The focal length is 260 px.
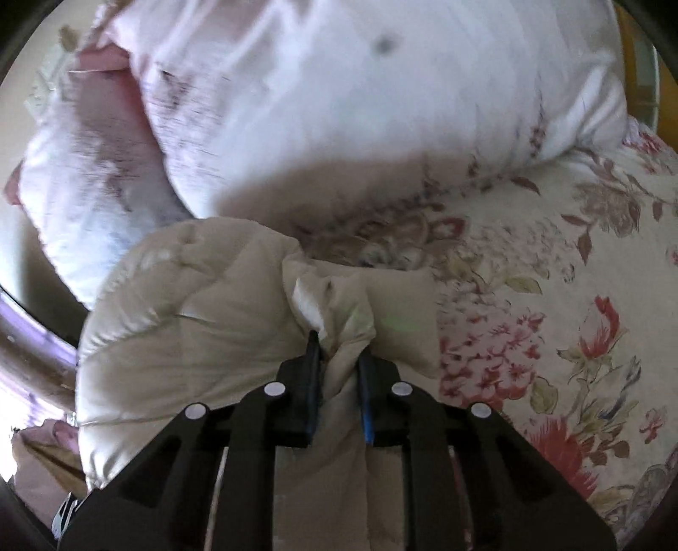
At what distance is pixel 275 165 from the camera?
16.1 cm

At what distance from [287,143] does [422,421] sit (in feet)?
0.539

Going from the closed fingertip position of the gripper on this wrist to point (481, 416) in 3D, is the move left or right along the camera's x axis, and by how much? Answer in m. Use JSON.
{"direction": "right", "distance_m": 0.041}

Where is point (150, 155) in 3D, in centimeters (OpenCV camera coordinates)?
(-19.5, -12.6, 19.6)

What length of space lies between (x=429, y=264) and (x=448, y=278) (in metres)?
0.016

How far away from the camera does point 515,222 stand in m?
0.168

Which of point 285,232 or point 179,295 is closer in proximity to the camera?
point 179,295

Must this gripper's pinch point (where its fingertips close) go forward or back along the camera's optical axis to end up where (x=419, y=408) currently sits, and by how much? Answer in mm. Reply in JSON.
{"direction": "back", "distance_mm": 65}

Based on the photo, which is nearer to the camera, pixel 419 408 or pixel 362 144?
pixel 419 408

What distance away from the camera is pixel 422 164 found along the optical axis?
15.1 cm

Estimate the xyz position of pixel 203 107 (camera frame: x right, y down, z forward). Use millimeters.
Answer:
(-101, -126, 145)

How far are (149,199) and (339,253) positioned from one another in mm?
212

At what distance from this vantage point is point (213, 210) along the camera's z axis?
0.198m

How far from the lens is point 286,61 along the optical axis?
120 mm

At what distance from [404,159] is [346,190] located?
0.147 ft

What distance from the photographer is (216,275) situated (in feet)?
0.417

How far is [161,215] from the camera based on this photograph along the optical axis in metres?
0.224

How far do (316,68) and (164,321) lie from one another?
171 mm

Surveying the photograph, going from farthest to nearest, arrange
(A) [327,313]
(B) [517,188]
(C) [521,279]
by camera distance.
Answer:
(B) [517,188], (C) [521,279], (A) [327,313]

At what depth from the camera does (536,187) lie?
0.173 metres

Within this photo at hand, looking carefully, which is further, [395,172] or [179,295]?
[395,172]

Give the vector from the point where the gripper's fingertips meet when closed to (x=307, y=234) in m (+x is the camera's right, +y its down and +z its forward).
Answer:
(-0.025, -0.070, 0.073)

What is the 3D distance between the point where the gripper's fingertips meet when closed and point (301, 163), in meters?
0.117

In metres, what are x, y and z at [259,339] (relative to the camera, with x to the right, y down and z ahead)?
(-0.039, 0.030, 0.120)

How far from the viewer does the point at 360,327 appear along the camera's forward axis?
0.104m

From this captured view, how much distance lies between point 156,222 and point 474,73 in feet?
1.004

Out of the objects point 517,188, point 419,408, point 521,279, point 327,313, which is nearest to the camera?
point 419,408
